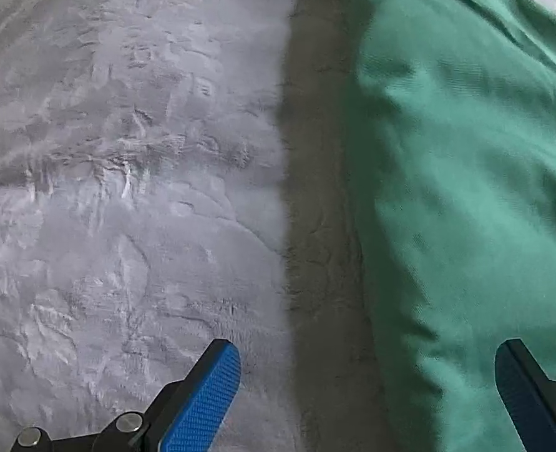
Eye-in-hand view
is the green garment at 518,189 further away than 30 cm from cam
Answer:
no
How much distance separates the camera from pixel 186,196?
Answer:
Estimated at 23.5 cm.
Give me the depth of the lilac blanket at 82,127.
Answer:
26.4 cm.
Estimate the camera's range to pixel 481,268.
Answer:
Looks like 14.9 cm.
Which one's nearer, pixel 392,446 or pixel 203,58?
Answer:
pixel 392,446
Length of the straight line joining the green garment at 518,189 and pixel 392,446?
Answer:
The distance is about 14.7 cm.
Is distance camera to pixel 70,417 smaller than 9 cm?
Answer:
no
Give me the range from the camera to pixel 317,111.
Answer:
Pixel 317,111 sits about 24.4 cm away.
